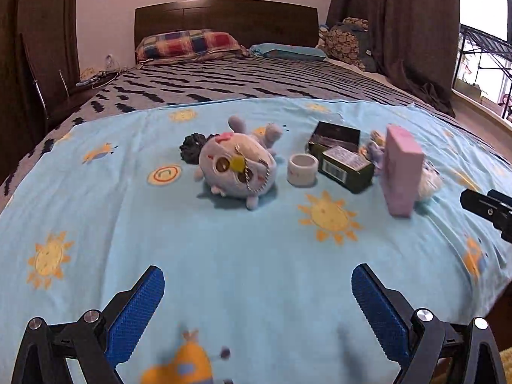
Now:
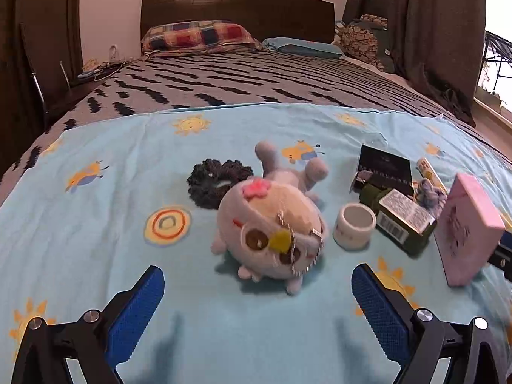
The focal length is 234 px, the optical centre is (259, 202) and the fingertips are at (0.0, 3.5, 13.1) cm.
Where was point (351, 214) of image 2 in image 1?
[298, 160]
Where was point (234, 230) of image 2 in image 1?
[208, 161]
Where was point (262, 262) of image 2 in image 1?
[227, 180]
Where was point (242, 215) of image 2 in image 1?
[214, 151]
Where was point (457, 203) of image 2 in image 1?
[389, 147]
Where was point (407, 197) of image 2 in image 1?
[351, 151]
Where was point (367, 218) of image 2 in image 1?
[310, 161]
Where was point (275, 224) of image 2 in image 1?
[234, 154]
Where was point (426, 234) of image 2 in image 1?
[366, 174]
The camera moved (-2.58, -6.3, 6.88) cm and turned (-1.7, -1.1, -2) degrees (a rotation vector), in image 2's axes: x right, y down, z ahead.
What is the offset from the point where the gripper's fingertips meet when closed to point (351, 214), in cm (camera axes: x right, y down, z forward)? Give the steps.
Match in image 1: (298, 160)
Lens distortion: small
Corrected for the turn = (298, 160) rotated by (1.7, 1.1, 2) degrees = (304, 154)
Disparity in y = 154 - 214 = -60 px
Pixels from centre = 154 - 202 = -48 px
Depth = (focal length × move down - pixels from centre × move ahead) / disparity = (234 × (-6.3) - (-48) × 6.88) / (-60) = (-1474.2 - (-330.24)) / (-60) = -1143.96 / (-60) = 19.1 cm
Right of the camera ≈ 7.9 cm
Down from the camera ≈ 1.0 cm
Offset = (right, down, depth) - fingertips = (7.9, 1.0, 19.1) - (0.0, 3.5, 13.1) = (7.9, -2.5, 6.0) cm
Between the fingers? no
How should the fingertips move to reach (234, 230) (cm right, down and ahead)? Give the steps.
Match in image 1: (208, 161)
Lens distortion: small
Corrected for the turn = (208, 161) rotated by (1.7, 1.1, 2) degrees = (214, 152)
Disparity in y = 152 - 230 = -78 px
Pixels from centre = 152 - 202 = -50 px
Depth = (focal length × move down - pixels from centre × move ahead) / disparity = (234 × (-6.3) - (-50) × 6.88) / (-78) = (-1474.2 - (-344)) / (-78) = -1130.2 / (-78) = 14.5 cm
Right of the camera = (x - centre x) × depth / focal length = (234 - 259) × 14.5 / 234 = -1.5 cm
Down from the camera = (y - centre y) × depth / focal length = (230 - 202) × 14.5 / 234 = 1.7 cm
Offset = (right, down, depth) - fingertips = (-1.5, 1.7, 14.5) - (0.0, 3.5, 13.1) = (-1.5, -1.8, 1.4) cm
Between the fingers? no
